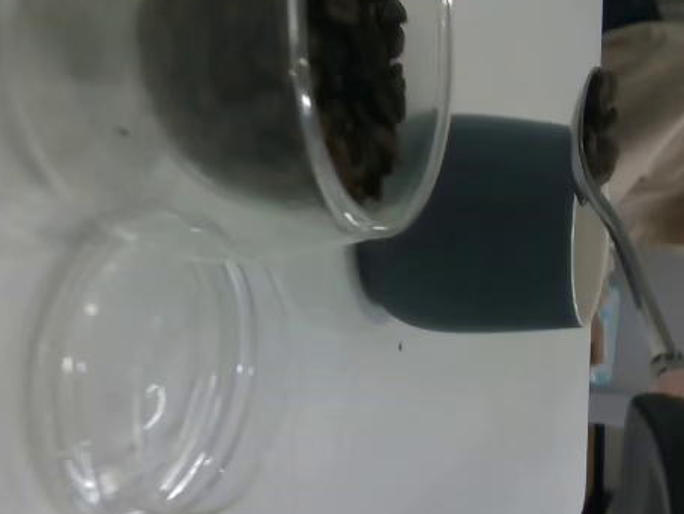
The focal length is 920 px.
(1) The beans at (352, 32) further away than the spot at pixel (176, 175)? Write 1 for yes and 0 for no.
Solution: 0
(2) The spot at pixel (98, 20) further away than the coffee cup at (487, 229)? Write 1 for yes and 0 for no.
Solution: 0
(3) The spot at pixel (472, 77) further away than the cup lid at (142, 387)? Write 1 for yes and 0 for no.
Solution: 1
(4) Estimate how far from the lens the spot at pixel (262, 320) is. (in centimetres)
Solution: 30.9 centimetres
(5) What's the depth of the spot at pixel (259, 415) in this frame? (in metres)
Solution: 0.312 metres
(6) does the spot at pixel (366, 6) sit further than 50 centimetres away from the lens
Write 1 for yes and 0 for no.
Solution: 0
